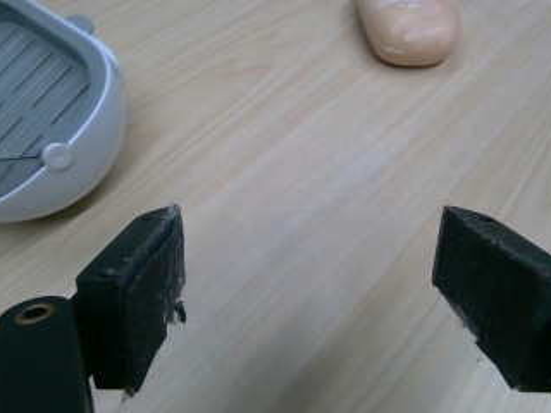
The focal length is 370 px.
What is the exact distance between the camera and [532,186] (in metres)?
0.170

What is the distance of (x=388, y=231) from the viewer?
16.1cm

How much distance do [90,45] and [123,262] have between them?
136mm

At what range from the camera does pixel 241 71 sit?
0.224 metres

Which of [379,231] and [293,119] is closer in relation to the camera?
[379,231]

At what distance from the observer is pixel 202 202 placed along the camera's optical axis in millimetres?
172

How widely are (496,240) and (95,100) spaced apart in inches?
5.85

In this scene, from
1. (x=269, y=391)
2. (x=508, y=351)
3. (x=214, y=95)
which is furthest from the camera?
(x=214, y=95)

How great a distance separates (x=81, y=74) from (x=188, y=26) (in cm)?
9.7

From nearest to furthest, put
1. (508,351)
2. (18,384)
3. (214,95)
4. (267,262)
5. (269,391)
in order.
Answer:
(18,384) → (508,351) → (269,391) → (267,262) → (214,95)

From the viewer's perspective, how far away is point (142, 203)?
0.173 m

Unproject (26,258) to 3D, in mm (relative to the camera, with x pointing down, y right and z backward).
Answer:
(23, -107, -160)

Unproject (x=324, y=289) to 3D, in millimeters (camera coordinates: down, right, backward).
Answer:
(33, 19, -147)

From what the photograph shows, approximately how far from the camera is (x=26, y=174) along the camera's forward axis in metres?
0.143

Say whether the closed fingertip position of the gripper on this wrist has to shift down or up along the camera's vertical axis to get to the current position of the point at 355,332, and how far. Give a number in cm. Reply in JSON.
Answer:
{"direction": "down", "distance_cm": 4.0}

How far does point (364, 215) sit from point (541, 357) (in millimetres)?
101

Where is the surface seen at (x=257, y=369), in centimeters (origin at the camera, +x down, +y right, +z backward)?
(5.8, -0.6, -13.3)

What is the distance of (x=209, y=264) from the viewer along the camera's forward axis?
0.155 metres

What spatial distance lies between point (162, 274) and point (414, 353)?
0.098m

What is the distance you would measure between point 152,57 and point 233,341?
0.184m

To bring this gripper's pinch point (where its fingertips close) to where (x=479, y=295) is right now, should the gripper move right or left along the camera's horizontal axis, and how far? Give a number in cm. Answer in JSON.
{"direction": "right", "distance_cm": 3.4}

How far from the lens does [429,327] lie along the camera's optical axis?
0.453 feet

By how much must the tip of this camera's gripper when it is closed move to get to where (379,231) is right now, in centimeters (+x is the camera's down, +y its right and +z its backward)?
(0.4, 3.4, -4.8)

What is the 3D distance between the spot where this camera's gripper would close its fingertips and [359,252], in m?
0.051

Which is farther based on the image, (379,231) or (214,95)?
(214,95)

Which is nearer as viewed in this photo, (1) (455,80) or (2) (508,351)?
(2) (508,351)

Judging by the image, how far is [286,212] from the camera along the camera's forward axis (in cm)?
16.8
